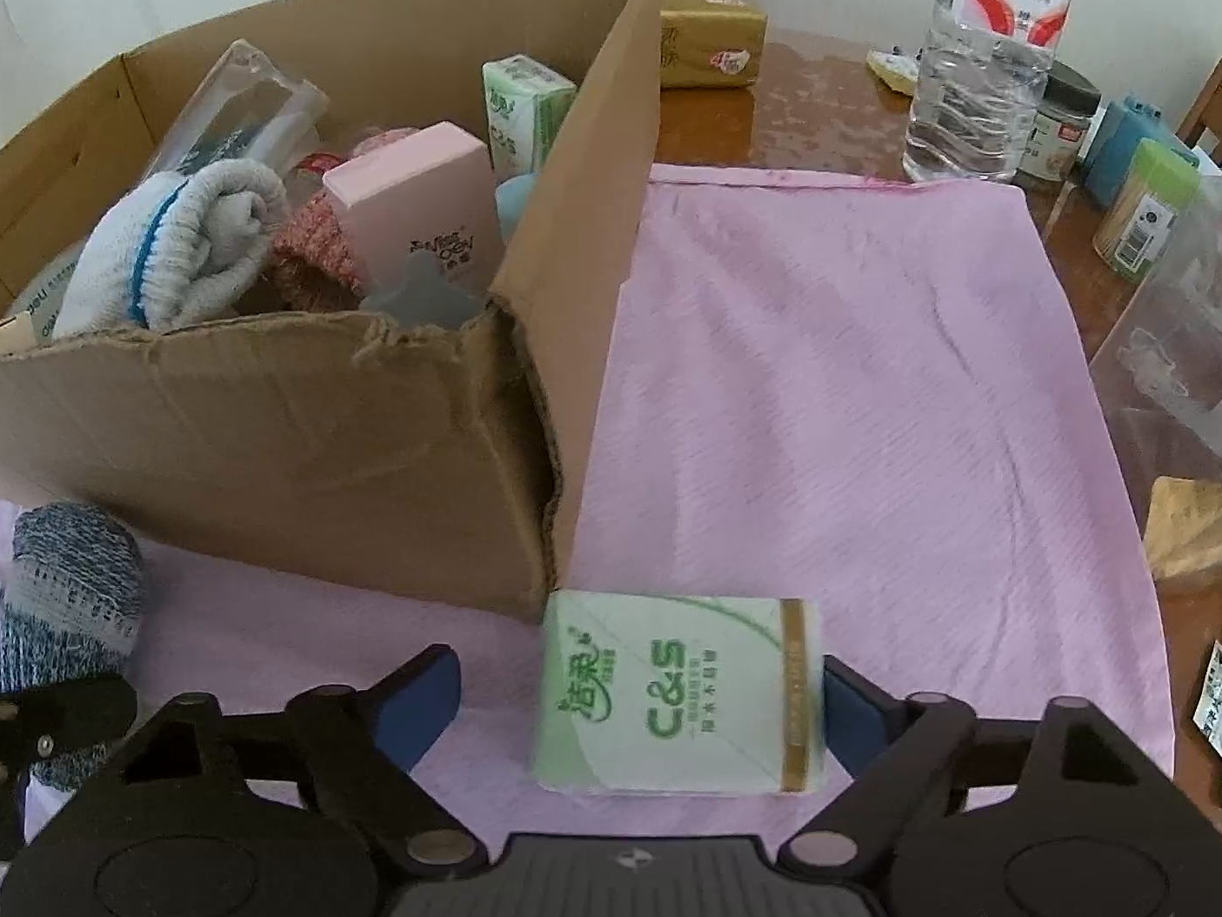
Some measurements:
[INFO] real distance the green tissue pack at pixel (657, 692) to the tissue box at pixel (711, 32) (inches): 14.4
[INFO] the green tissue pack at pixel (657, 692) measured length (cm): 5.8
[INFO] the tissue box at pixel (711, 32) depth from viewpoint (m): 0.304
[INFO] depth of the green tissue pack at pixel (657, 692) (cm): 12.7
